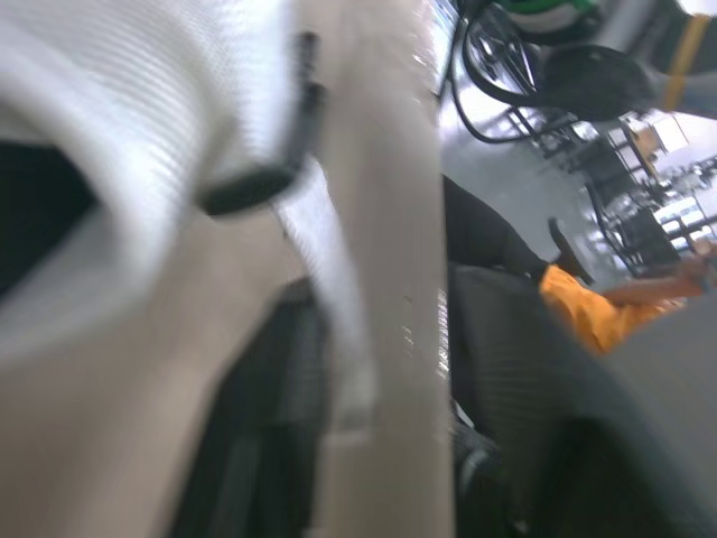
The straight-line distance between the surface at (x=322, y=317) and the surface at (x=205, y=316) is 46 millimetres.
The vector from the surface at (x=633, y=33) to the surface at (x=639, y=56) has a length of 13 millimetres.
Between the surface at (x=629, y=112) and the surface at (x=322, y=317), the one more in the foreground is the surface at (x=322, y=317).
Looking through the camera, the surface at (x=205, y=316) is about 111 millimetres away.
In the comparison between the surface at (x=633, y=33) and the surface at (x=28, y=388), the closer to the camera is the surface at (x=28, y=388).
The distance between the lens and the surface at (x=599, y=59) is 259 millimetres.
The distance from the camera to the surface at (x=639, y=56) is 251 millimetres.
